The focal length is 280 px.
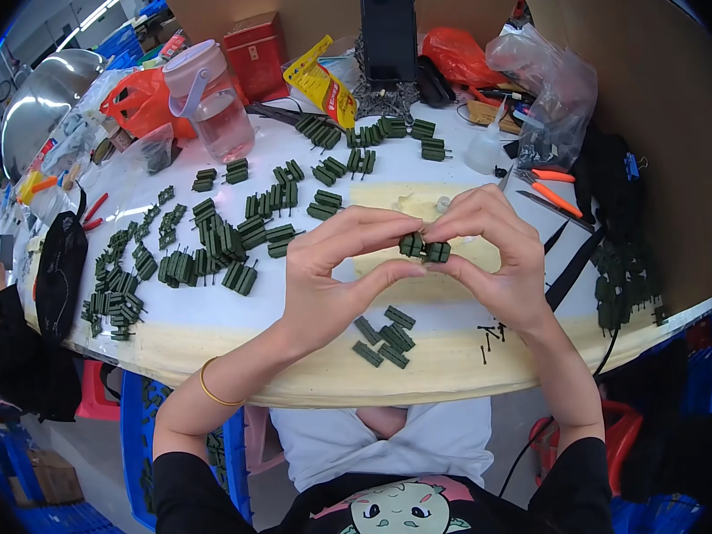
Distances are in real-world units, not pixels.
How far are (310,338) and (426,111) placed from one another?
40.4cm

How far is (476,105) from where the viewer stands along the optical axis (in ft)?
1.241

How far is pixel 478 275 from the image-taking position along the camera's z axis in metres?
0.183

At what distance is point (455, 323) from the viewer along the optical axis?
10.79 inches

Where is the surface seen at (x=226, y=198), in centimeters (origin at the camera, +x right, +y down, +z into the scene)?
(-18.4, -9.6, 35.0)

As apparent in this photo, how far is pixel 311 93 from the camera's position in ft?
1.061

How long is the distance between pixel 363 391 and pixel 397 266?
0.144 m

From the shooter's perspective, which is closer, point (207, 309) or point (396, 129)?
point (207, 309)

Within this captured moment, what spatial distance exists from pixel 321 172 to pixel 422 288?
19.3 cm

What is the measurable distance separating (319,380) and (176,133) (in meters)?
0.535

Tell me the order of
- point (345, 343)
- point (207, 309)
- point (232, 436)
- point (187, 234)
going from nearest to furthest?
1. point (345, 343)
2. point (207, 309)
3. point (187, 234)
4. point (232, 436)

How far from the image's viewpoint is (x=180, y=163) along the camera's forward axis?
15.61 inches

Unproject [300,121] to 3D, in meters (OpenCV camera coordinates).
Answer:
(-0.087, -0.227, 0.379)

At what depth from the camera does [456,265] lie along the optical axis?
0.187m

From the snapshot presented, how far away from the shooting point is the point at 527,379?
0.245 metres

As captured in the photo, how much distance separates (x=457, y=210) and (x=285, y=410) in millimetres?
472

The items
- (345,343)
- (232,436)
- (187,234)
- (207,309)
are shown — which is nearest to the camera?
(345,343)

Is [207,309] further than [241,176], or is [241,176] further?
[241,176]

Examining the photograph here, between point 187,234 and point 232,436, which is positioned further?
point 232,436

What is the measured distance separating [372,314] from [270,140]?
0.310 meters

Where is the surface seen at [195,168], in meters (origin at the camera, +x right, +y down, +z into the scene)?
(-0.272, -0.166, 0.385)

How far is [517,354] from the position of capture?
0.255m

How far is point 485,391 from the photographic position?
0.825 ft
